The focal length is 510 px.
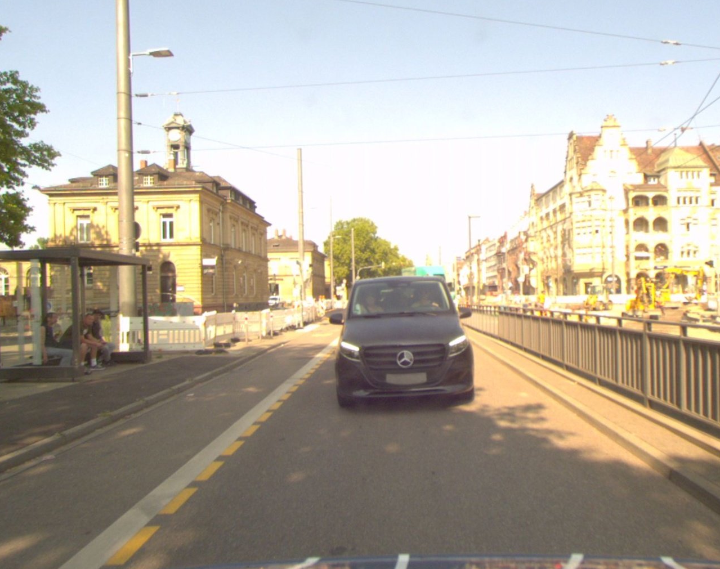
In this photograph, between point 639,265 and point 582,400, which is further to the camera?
point 639,265

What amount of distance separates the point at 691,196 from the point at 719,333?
52.9 meters

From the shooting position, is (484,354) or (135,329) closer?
(484,354)

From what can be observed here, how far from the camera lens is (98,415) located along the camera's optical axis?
7772 millimetres

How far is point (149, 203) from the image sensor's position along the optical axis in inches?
1682

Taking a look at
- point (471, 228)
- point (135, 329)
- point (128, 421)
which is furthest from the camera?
point (471, 228)

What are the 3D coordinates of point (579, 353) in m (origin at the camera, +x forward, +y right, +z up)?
(7.35, 3.31, -1.04)

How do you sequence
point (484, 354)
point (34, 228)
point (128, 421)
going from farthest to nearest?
point (34, 228), point (484, 354), point (128, 421)

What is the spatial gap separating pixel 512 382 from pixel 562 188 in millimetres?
75975

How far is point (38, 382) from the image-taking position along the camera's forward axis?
975 centimetres

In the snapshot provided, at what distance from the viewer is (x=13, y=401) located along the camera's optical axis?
8785mm

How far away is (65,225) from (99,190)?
407cm

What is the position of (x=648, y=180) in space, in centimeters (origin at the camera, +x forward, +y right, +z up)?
(6657, 3951, 1405)

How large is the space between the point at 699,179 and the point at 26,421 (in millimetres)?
77055

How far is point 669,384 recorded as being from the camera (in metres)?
4.78

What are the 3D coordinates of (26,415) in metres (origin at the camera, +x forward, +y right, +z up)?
(7.80, -4.73, -1.89)

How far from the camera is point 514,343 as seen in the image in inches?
471

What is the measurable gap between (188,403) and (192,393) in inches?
35.9

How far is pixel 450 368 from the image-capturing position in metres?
7.13

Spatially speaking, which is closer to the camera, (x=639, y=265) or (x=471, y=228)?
(x=471, y=228)

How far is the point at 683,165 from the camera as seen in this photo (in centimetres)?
6439

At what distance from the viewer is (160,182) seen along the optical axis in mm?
42956

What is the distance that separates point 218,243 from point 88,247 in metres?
9.76
